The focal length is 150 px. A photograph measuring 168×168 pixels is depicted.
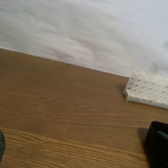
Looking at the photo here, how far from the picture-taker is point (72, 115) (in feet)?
1.204

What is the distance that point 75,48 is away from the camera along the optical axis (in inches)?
23.29

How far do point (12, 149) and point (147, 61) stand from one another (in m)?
0.562

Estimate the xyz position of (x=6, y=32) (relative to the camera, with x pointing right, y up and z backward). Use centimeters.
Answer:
(-29.6, 19.8, -56.0)

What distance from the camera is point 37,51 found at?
1.961 feet

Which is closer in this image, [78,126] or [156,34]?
[78,126]

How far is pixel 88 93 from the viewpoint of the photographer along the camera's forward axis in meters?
0.470

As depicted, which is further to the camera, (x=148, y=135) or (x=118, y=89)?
(x=118, y=89)

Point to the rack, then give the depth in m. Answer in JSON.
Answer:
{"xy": [156, 91], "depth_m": 0.469}

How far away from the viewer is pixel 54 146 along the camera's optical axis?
0.926ft

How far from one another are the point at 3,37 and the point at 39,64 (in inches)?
7.23

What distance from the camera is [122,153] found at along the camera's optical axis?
0.308 meters

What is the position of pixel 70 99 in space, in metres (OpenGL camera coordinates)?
(-0.038, -0.043, -0.418)

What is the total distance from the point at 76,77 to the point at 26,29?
263 mm

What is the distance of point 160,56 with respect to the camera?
0.604 metres

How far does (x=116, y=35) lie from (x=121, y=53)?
7.7cm

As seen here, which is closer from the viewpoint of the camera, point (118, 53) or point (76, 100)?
point (76, 100)

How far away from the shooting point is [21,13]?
20.79 inches
